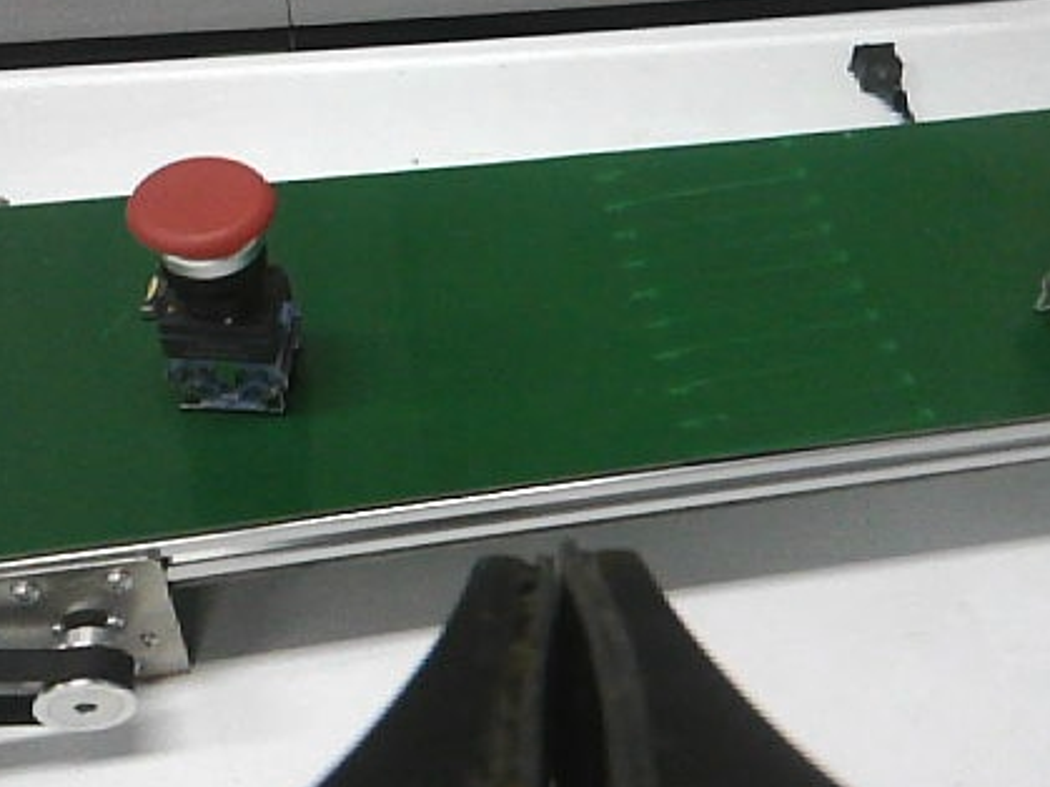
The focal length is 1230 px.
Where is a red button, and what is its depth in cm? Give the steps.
Position in the image: (201, 206)
Edge pixels: (126, 209), (274, 209)
Size in pixels = 274 - 126 = 148 px
Physical size ≈ 3.8 cm
Depth = focal length * physical size / size in pixels = 1230 * 3.8 / 148 = 31.6 cm
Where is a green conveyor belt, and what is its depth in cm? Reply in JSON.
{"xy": [525, 322], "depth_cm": 40.5}
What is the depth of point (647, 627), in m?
0.101
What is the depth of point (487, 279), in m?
0.418
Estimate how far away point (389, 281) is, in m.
0.416
